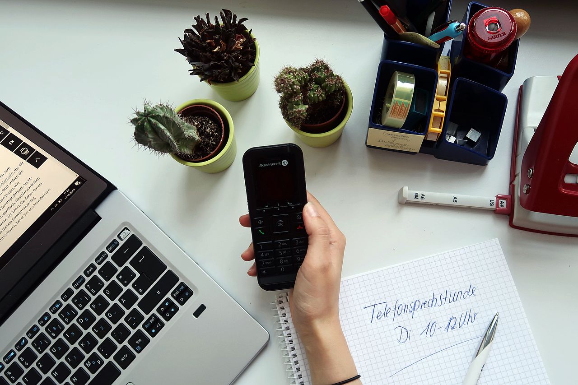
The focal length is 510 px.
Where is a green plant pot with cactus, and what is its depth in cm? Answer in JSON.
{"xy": [188, 133], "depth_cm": 44.5}
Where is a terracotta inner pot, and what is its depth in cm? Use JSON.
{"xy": [214, 117], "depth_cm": 49.1}
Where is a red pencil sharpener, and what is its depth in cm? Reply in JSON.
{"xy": [489, 35], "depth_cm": 43.0}
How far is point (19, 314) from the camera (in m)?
0.47
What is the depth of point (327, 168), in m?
0.51
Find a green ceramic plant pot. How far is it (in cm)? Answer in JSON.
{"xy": [225, 150], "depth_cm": 47.7}
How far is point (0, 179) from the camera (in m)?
0.47
